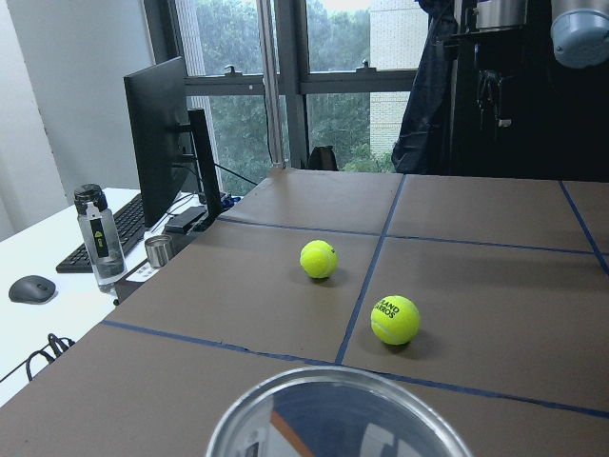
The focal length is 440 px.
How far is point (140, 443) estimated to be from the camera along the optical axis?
0.51 meters

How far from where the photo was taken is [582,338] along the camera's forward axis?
615 millimetres

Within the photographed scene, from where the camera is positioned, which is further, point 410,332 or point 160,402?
point 410,332

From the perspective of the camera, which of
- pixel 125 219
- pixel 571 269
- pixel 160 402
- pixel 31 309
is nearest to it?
pixel 160 402

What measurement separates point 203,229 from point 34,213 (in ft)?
5.24

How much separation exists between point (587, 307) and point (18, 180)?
245.4 cm

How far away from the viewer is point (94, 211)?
91.5 cm

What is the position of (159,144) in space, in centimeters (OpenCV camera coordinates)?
(-33.1, -19.8, 100.8)

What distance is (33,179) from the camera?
7.202 feet

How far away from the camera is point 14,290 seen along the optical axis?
0.97m

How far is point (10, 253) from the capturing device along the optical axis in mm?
1195

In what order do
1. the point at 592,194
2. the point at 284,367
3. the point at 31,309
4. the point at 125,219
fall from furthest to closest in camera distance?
the point at 125,219, the point at 592,194, the point at 31,309, the point at 284,367

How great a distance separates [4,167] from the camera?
2.20 metres

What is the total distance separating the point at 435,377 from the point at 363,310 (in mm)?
167

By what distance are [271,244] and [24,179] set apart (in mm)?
1864

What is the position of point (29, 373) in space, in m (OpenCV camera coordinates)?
(-0.422, 0.218, 0.673)

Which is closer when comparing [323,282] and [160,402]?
[160,402]

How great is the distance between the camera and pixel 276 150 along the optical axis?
134.4 centimetres

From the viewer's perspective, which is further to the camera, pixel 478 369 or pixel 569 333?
pixel 569 333

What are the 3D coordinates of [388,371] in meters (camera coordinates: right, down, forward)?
(0.110, 0.186, 0.584)

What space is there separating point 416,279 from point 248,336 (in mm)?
310

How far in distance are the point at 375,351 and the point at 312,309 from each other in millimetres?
136

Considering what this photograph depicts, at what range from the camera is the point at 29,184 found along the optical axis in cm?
221.2
